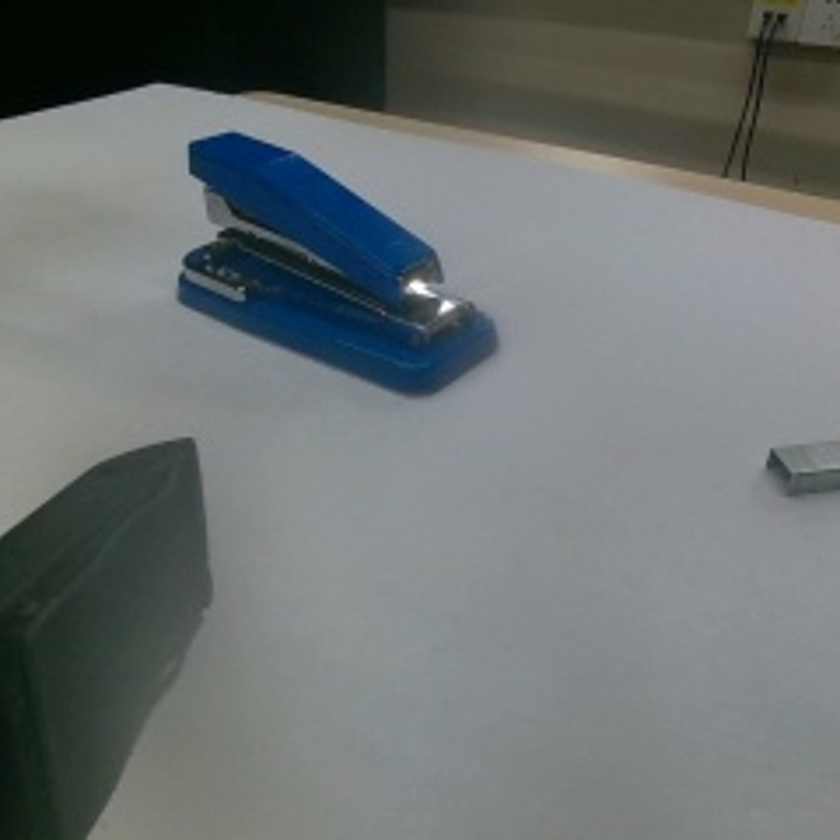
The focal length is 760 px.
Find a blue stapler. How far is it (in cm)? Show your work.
Location: (313, 274)
Opposite edges: (301, 348), (359, 202)
Size in pixels = √((359 − 301)² + (348 − 202)²) = 157 px
True size ≈ 5.6 cm
Depth = focal length × true size / size in pixels = 760 × 5.6 / 157 = 27.1 cm
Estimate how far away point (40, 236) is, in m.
0.36
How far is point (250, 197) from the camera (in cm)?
28.0
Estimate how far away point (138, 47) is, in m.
1.00
